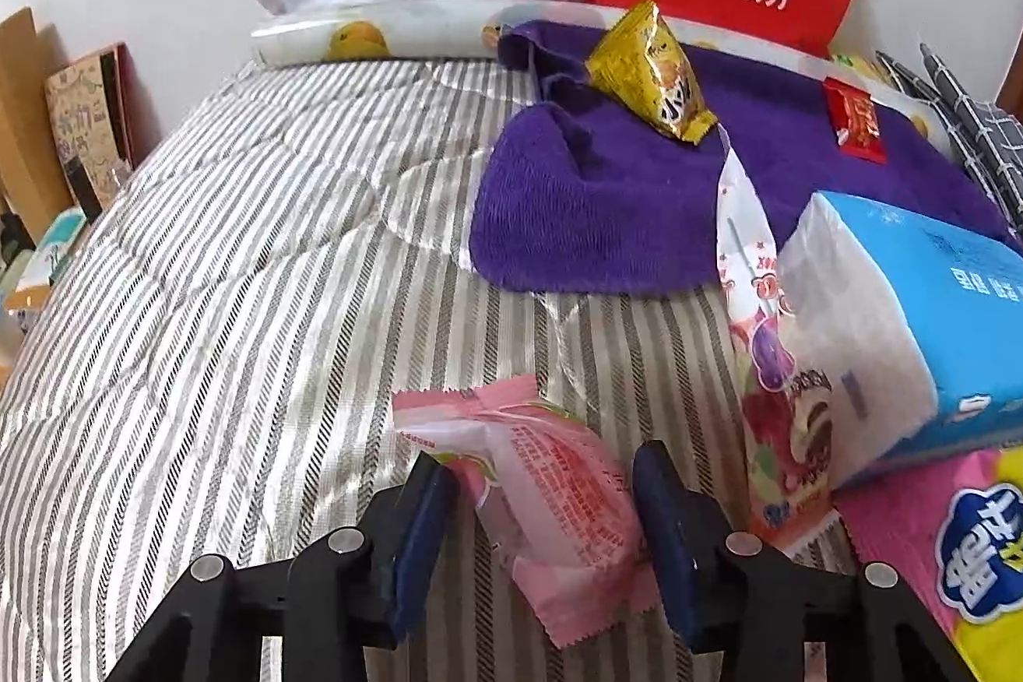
Question: Suppose you trimmed away the right half of the picture. Would most of the red packet at [853, 113] remain? Format: JSON
Answer: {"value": "no"}

Question: Splitting the image with a vertical line between the red packet at [853, 113] and the pink plastic snack packet at [550, 497], is the pink plastic snack packet at [550, 497] in the right or left part? Format: JSON
Answer: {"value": "left"}

Question: If the gripper is at the image centre, which way, left or right, must it move in the image to reach the striped bed cover at [200, 388]? Format: JSON
Answer: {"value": "left"}

Question: Switching sharp focus from the red packet at [853, 113] to the pink plastic snack packet at [550, 497], should the focus distance move nearer or farther? Format: JSON
Answer: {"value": "nearer"}

Question: If you stood where the camera is, facing the same way, which way, right or left, would you turn your head to look straight at the striped bed cover at [200, 388]? Format: JSON
Answer: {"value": "left"}

